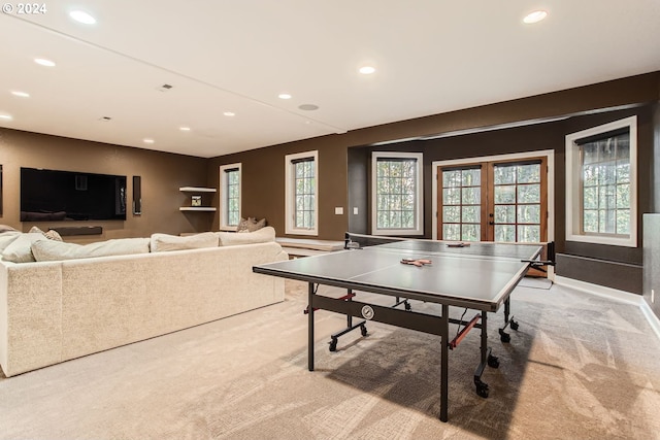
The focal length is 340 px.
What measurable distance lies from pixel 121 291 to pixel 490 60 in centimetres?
377

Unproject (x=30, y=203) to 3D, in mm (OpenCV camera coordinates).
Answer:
(-5057, -279, 5723)

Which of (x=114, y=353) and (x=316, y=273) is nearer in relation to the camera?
(x=316, y=273)

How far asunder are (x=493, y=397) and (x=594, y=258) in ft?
12.5

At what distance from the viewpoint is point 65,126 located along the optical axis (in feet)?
17.6

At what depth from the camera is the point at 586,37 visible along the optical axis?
8.91ft

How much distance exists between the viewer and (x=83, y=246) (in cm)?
265

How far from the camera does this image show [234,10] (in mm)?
2369

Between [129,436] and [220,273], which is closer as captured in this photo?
[129,436]

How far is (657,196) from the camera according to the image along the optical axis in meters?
3.57

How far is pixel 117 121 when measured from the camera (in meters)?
5.07

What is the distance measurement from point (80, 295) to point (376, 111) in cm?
398

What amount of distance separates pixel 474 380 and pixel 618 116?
426 centimetres

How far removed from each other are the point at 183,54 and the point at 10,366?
2.66 meters

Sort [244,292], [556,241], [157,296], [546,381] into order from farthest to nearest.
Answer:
[556,241]
[244,292]
[157,296]
[546,381]

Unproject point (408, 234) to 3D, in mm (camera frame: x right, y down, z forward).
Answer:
(1509, 276, 6484)

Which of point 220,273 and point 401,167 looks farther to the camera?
point 401,167

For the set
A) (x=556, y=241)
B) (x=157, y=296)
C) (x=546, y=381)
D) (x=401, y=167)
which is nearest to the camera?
(x=546, y=381)

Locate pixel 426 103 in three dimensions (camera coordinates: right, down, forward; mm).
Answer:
(1255, -1517, 4414)

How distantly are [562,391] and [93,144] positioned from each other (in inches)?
307

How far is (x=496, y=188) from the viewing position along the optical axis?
19.6 ft

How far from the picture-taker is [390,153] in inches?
252

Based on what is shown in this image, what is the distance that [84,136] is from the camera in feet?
19.9
